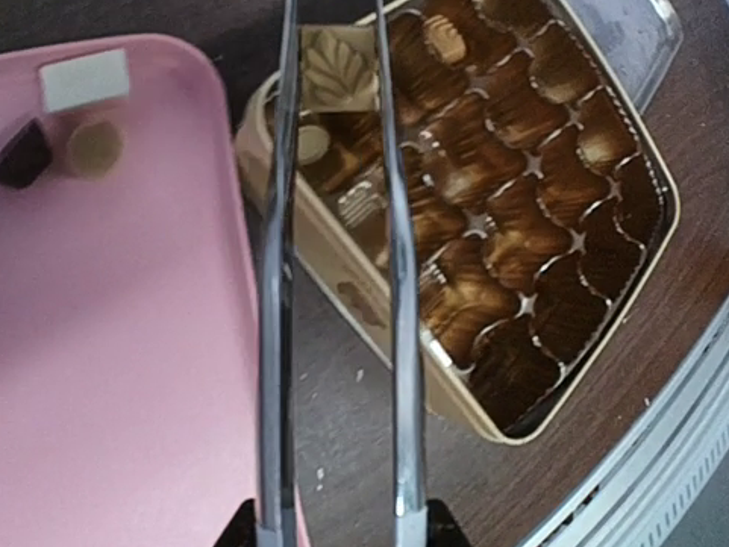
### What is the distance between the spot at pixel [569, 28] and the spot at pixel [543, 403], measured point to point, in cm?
18.9 cm

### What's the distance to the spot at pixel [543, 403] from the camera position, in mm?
216 mm

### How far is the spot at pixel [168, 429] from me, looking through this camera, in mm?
198 mm

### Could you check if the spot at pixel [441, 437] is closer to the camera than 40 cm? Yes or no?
yes

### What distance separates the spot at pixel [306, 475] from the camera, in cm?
22.4 cm

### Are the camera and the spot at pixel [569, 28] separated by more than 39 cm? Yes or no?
no

